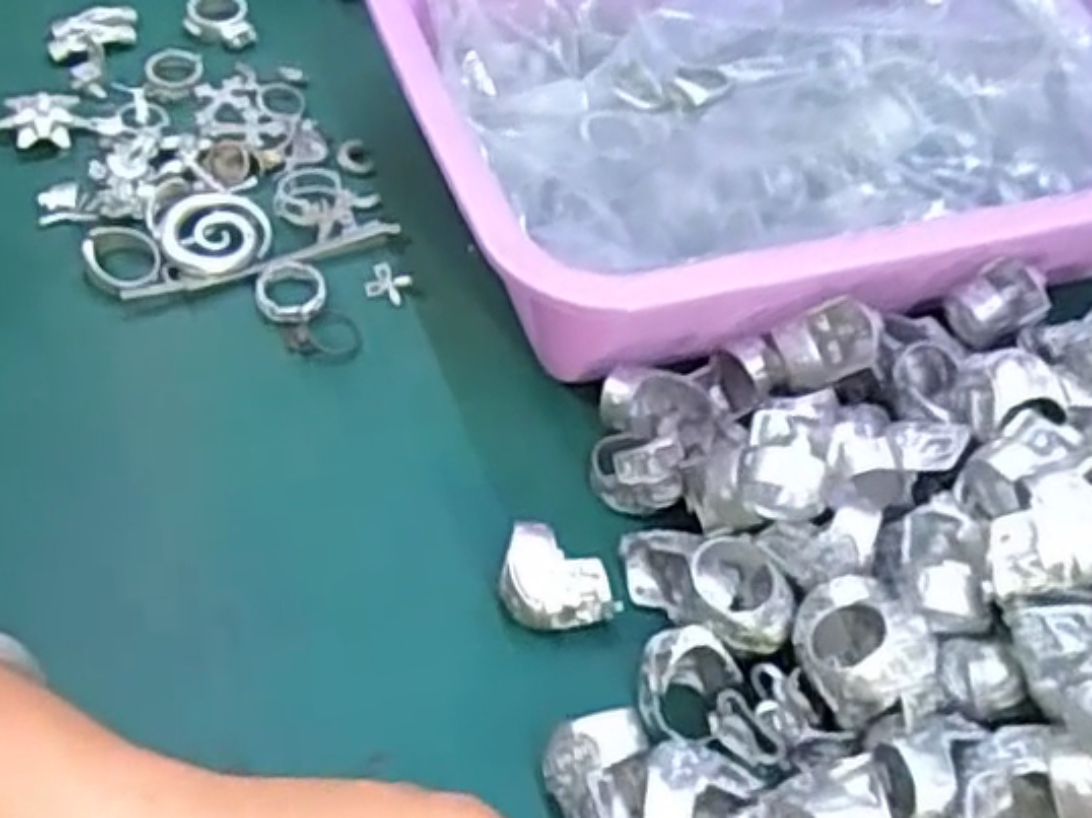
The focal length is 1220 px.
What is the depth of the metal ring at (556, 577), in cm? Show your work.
Opposite edges: (497, 583), (611, 583)
Real size ≈ 3.3 cm
Size in the image = 611 - 497 = 114 px
Distance = focal length × real size / size in the image = 1220 × 3.3 / 114 = 35.3 cm
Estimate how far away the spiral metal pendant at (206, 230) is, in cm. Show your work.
Opposite edges: (155, 235), (272, 235)
Real size ≈ 4.2 cm
Size in the image = 272 - 155 = 117 px
Distance = focal length × real size / size in the image = 1220 × 4.2 / 117 = 43.8 cm
